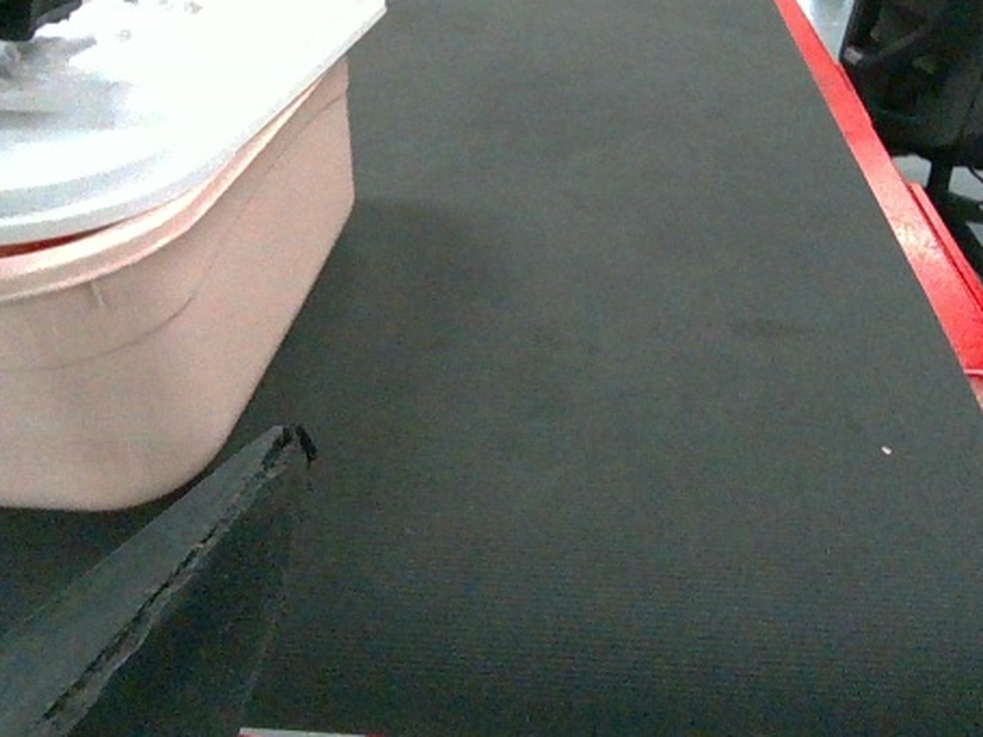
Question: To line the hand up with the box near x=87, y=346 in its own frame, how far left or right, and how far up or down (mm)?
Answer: left 178, down 105

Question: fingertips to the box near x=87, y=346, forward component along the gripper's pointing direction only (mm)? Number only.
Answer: 162

